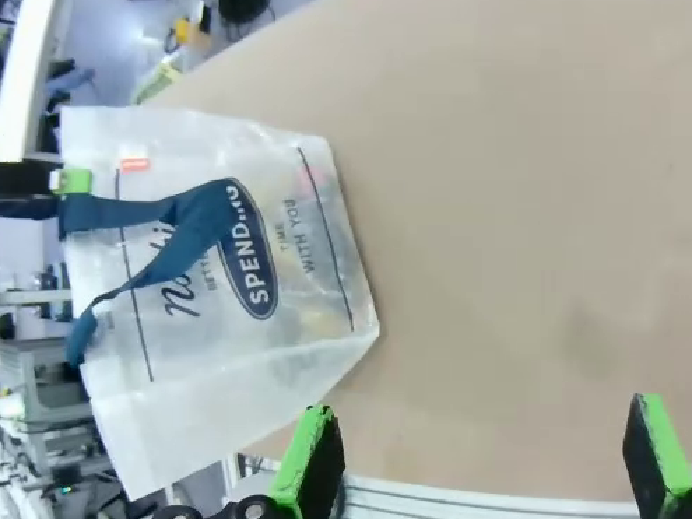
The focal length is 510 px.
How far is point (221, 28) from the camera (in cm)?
206.9
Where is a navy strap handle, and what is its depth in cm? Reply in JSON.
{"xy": [202, 217], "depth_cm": 34.6}
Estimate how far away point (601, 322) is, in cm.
37.1
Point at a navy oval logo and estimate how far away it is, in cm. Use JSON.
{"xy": [246, 255], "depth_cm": 37.0}
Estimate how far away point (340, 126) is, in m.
0.48
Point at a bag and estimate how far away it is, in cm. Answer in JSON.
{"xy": [224, 298], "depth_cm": 35.1}
